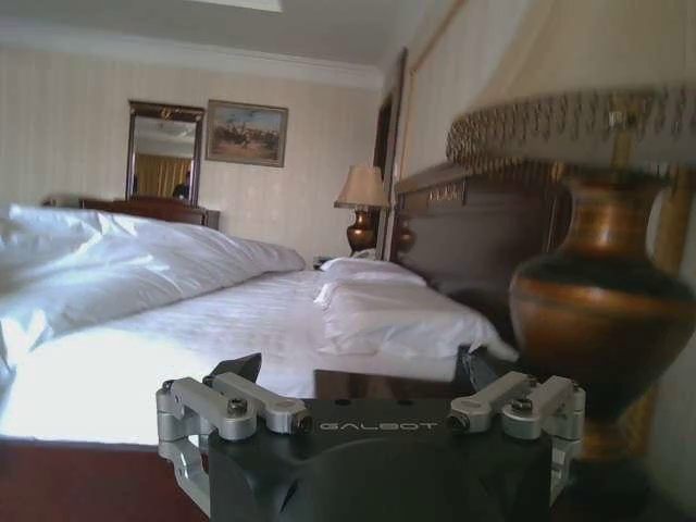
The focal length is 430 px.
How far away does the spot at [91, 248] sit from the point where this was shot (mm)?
1188

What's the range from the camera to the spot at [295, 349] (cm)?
101.2

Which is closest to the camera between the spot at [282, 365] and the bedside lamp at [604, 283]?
bedside lamp at [604, 283]

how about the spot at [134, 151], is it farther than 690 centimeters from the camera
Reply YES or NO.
NO

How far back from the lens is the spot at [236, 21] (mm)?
3599

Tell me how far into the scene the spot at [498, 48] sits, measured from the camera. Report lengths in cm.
146.3

